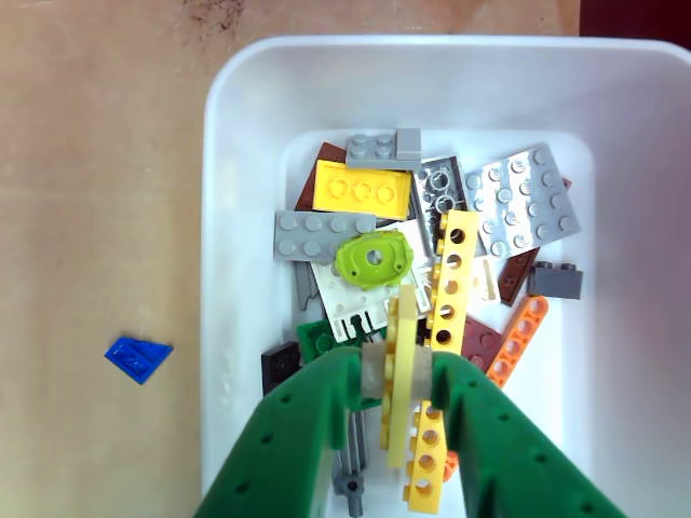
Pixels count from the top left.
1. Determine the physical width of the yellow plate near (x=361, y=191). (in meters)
0.023 m
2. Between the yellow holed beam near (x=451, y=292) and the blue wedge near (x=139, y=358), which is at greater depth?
The blue wedge
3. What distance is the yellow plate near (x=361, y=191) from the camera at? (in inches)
8.1 in
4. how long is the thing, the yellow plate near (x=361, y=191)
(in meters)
0.054 m
